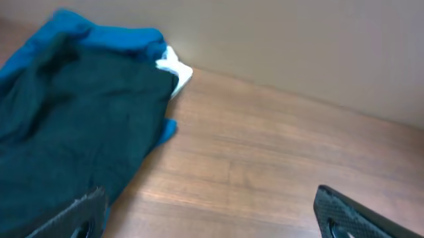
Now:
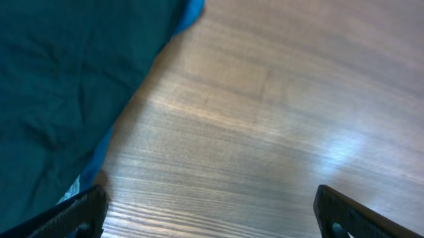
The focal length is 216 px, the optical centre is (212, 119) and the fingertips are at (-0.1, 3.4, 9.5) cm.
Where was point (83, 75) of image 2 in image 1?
[93, 169]
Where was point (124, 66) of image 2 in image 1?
[121, 163]
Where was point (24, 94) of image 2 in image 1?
[51, 181]
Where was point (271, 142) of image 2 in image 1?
[246, 218]
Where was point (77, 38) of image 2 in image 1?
[92, 147]
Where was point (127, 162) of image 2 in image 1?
out of view
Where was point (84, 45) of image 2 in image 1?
[96, 151]
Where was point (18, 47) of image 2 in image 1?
[54, 153]
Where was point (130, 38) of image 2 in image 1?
[127, 145]
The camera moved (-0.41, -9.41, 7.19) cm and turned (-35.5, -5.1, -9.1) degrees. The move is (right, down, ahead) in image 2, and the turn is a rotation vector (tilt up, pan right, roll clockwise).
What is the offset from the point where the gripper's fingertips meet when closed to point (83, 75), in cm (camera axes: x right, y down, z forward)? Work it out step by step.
Same point in image 1: (93, 169)
Lens distortion: small
Without the rotation = (93, 169) rotated by (35.5, 5.1, 9.1) degrees = (114, 11)
Shift in y = 11 - 75 = -64 px
Pixels from centre = 11 - 119 = -108 px
Depth = (focal length · move down - pixels from centre · move ahead) / shift = (216 · (-9.41) - (-108) · 7.19) / (-64) = (-2032.56 - (-776.52)) / (-64) = -1256.04 / (-64) = 19.6 cm
Right of the camera ≈ -11.9 cm
Down from the camera ≈ -4.1 cm
Offset = (right, down, depth) - fingertips = (-11.9, -4.1, 19.6) - (-0.1, 3.4, 9.5) = (-11.8, -7.5, 10.1) cm
Would the fingertips close on that exact spot? no
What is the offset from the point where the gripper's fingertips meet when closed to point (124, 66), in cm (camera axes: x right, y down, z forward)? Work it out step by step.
Same point in image 1: (121, 163)
Lens distortion: small
Without the rotation = (121, 163) rotated by (35.5, 5.1, 9.1) degrees = (141, 9)
Shift in y = 9 - 66 = -57 px
Pixels from centre = 9 - 119 = -110 px
Depth = (focal length · move down - pixels from centre · move ahead) / shift = (216 · (-9.41) - (-110) · 7.19) / (-57) = (-2032.56 - (-790.9)) / (-57) = -1241.66 / (-57) = 21.8 cm
Right of the camera = (x - centre x) · depth / focal length = (124 - 212) · 21.8 / 216 = -8.9 cm
Down from the camera = (y - centre y) · depth / focal length = (66 - 119) · 21.8 / 216 = -5.3 cm
Offset = (right, down, depth) - fingertips = (-8.9, -5.3, 21.8) - (-0.1, 3.4, 9.5) = (-8.8, -8.7, 12.3) cm
Would the fingertips close on that exact spot? no
